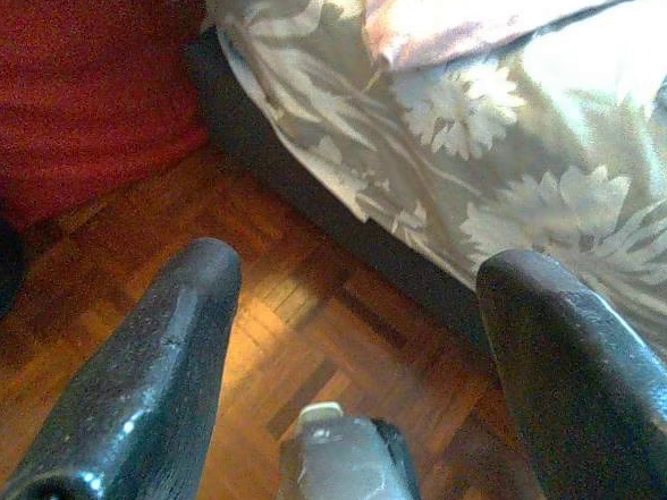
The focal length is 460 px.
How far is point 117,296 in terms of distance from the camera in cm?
68.1

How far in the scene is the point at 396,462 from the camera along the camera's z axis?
9.56 inches

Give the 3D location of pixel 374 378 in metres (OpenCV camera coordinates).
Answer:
(0.058, 0.181, 0.644)

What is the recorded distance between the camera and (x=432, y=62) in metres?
0.335

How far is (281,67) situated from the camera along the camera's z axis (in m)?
0.461

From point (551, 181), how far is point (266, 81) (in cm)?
31.1

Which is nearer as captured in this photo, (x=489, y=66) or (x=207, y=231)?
(x=489, y=66)

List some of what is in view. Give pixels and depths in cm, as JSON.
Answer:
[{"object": "wooden floor", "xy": [290, 312], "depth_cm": 67.9}]

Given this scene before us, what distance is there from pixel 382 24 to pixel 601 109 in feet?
0.555

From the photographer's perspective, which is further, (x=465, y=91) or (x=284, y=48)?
(x=284, y=48)

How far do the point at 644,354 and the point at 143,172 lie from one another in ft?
2.544

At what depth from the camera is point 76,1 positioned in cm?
50.9

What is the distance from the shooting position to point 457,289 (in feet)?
1.771

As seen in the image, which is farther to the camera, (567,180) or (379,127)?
(379,127)

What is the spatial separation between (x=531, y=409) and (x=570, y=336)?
20 mm

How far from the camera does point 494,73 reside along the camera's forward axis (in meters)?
0.339

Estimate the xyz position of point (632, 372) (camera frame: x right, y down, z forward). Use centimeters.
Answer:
(4.0, 1.6, 6.1)

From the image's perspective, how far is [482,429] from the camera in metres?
0.622
